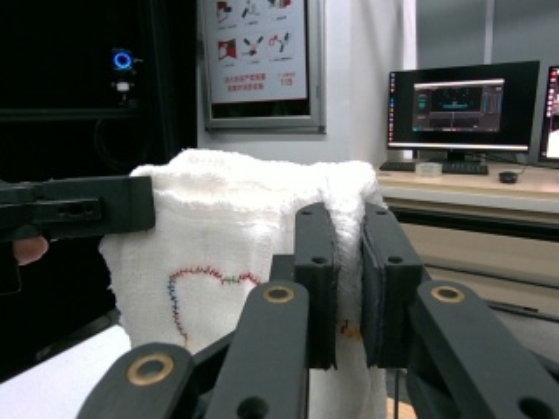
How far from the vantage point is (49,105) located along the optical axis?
136.9 cm

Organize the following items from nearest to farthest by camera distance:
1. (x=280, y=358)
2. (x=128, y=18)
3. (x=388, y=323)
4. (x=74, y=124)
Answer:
(x=280, y=358), (x=388, y=323), (x=74, y=124), (x=128, y=18)

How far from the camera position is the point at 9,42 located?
49.55 inches

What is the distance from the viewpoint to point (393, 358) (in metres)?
0.078

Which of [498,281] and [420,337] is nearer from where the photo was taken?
[420,337]

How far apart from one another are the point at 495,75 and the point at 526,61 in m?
0.117

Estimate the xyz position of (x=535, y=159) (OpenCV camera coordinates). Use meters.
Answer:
(1.045, -0.204, 1.466)

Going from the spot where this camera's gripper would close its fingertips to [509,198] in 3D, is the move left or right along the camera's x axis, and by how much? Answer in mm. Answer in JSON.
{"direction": "right", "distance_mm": 725}

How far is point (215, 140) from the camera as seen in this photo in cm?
183.8

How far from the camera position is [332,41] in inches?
55.05

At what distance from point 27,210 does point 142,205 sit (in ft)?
0.134

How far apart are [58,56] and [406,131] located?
142.2 cm

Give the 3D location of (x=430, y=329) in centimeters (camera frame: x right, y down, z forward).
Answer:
(2.5, 2.0, 6.2)

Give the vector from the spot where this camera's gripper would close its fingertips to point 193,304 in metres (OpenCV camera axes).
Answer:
(-0.052, 0.031, 0.042)

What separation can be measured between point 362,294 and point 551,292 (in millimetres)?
1453

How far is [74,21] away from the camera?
1.401 meters

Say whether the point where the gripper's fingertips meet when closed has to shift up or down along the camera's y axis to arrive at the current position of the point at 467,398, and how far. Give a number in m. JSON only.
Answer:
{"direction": "down", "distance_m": 0.019}

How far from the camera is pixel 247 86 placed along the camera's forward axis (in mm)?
1653

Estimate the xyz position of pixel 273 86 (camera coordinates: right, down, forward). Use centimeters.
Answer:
(-2.2, -51.1, 157.9)

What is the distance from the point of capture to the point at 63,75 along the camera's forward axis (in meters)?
1.396

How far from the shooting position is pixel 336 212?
0.111 metres

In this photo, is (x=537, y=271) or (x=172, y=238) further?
(x=537, y=271)

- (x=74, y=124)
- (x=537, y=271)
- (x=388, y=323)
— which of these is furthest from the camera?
(x=74, y=124)

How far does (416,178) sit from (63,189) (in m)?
1.403

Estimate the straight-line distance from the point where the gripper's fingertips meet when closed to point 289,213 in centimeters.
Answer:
1.9

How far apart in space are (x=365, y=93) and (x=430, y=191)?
0.504 meters

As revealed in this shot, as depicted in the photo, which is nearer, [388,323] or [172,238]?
[388,323]
